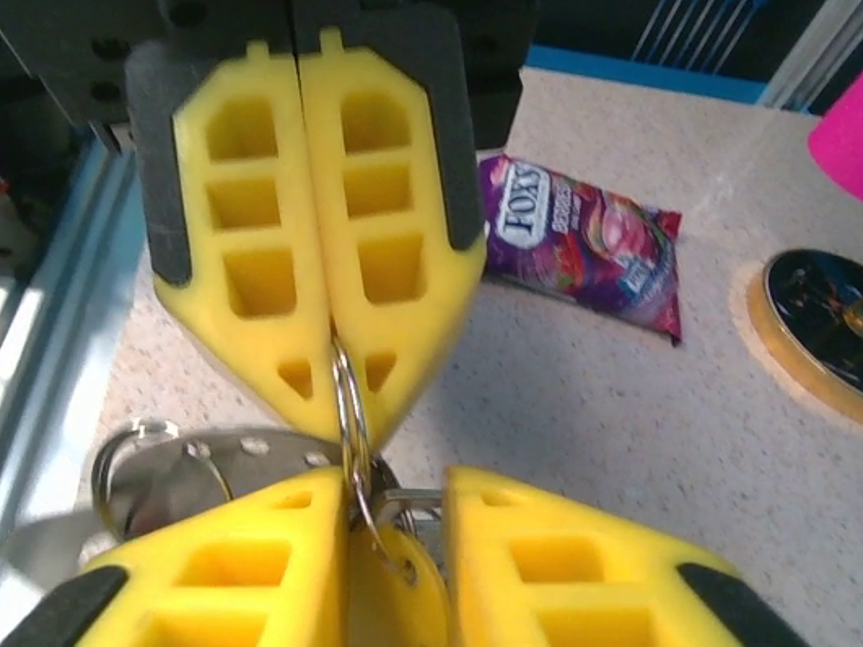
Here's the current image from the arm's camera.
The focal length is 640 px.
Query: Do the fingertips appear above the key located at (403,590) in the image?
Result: Yes
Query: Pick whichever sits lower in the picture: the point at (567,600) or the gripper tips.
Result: The point at (567,600)
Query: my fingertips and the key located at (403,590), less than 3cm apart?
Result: Yes
